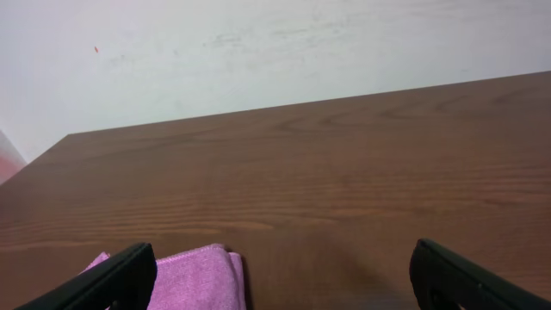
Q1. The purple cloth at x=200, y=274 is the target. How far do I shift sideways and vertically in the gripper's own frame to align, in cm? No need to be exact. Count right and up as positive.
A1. [-7, -13]

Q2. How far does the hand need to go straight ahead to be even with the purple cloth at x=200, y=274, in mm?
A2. 104

